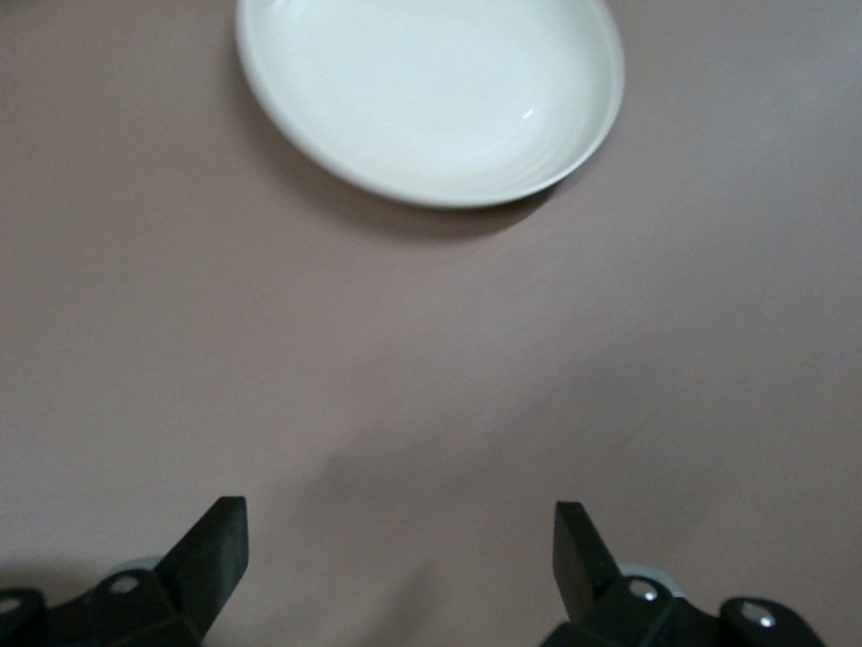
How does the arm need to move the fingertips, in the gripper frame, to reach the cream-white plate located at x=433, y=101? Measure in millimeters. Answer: Go 9 millimeters right, 176 millimeters up and 139 millimeters forward.
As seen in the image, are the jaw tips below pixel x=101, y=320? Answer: Yes.
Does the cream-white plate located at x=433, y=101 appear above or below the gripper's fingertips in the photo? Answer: The cream-white plate located at x=433, y=101 appears above the gripper's fingertips in the photo.
